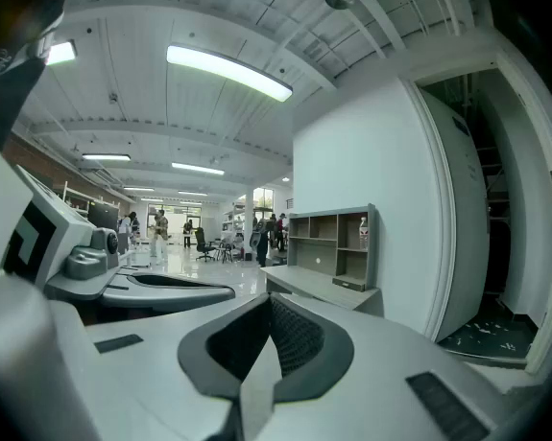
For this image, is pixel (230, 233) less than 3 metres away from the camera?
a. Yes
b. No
b.
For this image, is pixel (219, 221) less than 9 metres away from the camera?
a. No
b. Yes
b.
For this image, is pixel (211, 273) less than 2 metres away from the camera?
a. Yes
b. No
b.
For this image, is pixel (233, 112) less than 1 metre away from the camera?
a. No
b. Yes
a.
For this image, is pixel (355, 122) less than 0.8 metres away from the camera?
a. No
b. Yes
a.
